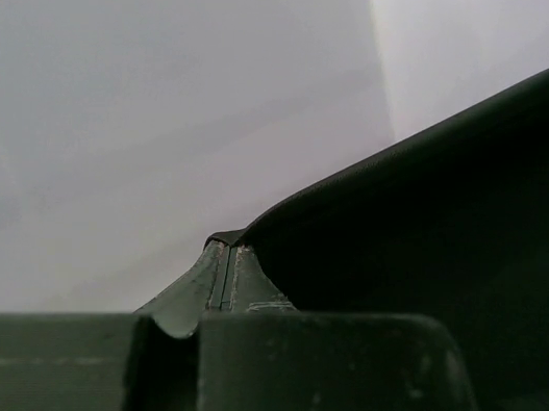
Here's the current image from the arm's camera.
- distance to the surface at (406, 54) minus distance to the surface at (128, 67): 0.284 m.
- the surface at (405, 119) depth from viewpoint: 0.994 m.
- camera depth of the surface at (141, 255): 0.710 m.
